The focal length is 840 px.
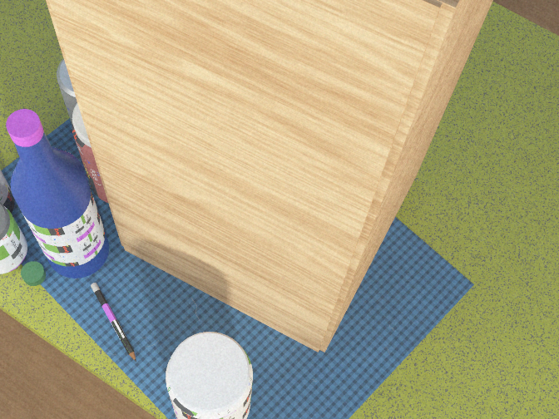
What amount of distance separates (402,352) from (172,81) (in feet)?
1.693

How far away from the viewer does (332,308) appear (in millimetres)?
842

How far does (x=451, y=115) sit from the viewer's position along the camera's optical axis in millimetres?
1137

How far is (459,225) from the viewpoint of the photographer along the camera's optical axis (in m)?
1.068

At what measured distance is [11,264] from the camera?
39.02 inches

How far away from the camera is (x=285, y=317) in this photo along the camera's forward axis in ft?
3.084

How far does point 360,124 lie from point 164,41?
5.79 inches

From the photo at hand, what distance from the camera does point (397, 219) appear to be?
1.067 meters

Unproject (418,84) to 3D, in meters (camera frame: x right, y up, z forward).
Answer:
(0.079, 0.071, 0.478)

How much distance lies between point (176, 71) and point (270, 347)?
47.6 cm

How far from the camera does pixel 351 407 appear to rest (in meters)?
0.962

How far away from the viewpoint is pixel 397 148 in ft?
1.785

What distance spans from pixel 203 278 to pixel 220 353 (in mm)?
159

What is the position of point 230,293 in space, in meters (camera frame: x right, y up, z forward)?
(-0.057, -0.098, 0.967)

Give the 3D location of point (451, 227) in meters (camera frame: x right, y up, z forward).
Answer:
(0.218, -0.023, 1.067)

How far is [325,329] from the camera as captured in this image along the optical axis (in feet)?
2.971
